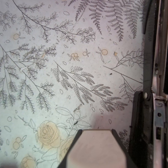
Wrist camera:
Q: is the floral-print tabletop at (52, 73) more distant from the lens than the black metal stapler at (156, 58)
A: Yep.
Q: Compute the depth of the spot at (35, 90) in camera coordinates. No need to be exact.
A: Roughly 14 centimeters.
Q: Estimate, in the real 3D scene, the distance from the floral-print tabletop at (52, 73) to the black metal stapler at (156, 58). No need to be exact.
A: Roughly 13 centimeters.
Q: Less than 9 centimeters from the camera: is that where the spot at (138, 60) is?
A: Nope.
